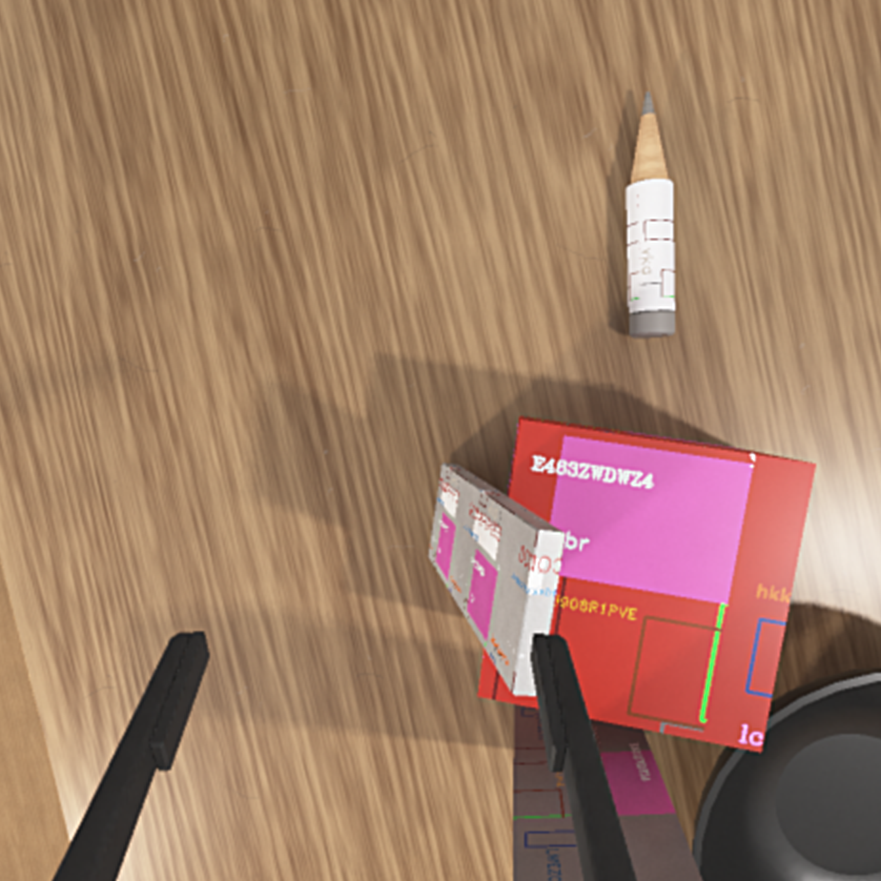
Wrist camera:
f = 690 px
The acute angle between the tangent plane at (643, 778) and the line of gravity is 0 degrees.
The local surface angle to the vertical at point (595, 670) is 90 degrees.
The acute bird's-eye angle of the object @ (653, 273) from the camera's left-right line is 88 degrees.
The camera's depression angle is 83 degrees.
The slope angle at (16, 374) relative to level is 0 degrees.
